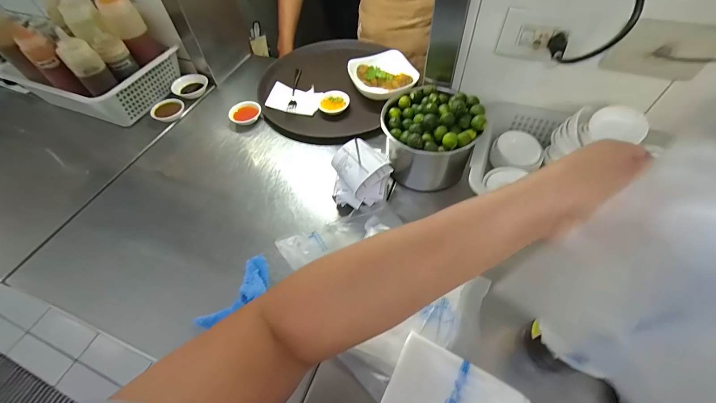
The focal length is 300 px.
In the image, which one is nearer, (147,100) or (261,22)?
(147,100)

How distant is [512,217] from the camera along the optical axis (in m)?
0.197

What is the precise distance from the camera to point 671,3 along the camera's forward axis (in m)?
0.402

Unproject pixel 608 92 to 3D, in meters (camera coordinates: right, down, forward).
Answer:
(0.415, -0.180, 0.503)

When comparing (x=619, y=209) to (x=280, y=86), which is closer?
(x=619, y=209)

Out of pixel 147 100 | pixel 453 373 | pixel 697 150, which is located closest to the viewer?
pixel 697 150

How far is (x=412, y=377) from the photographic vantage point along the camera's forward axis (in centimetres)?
39.0

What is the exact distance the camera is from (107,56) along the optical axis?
66.3 centimetres

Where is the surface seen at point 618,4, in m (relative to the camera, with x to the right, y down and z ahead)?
(0.351, -0.266, 0.410)

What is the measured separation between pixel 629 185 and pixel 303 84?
2.519ft

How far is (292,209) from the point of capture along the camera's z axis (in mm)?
578

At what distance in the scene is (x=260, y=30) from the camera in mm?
1137

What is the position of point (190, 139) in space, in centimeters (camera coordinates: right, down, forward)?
(-44.9, -16.7, 81.5)

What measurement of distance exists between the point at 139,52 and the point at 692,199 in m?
0.991

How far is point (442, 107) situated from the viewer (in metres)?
0.542

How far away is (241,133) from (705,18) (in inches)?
31.31

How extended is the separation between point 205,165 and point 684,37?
87.7 cm

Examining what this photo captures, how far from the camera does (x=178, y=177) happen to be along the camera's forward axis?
2.838 ft

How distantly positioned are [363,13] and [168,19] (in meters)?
0.518

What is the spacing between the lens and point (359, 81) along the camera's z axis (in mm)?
755

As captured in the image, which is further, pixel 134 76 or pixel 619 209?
pixel 134 76

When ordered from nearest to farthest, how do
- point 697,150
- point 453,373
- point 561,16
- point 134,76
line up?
point 697,150 → point 453,373 → point 561,16 → point 134,76

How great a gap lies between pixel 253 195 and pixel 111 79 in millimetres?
471
